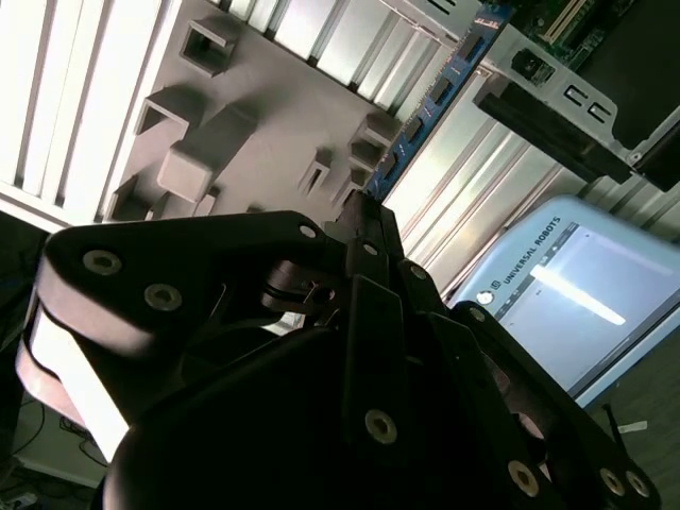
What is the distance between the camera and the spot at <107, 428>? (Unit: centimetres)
The z-distance from the camera to the spot at <107, 428> is 6.7 centimetres.
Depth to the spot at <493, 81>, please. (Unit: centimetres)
Along the camera's viewing axis, the spot at <493, 81> is 22.2 centimetres out.
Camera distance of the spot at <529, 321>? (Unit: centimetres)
From where the picture was taken, the spot at <529, 321> is about 44.4 centimetres away.
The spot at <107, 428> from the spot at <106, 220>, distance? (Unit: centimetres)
The vector from the spot at <107, 428> to the spot at <106, 220> has a length of 37.0 centimetres.
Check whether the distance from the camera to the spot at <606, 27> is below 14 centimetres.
No
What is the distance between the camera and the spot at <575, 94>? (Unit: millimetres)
The z-distance from the camera to the spot at <575, 94> is 191 millimetres.
